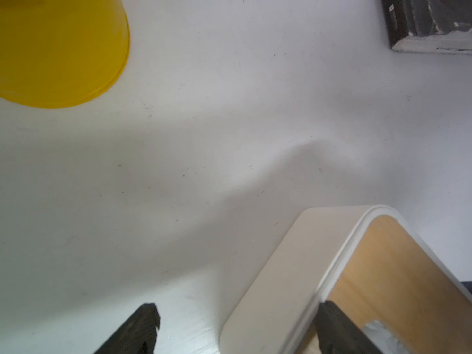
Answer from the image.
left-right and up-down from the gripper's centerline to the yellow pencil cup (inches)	left 3.2; up 3.8
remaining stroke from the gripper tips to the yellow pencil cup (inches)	1.7
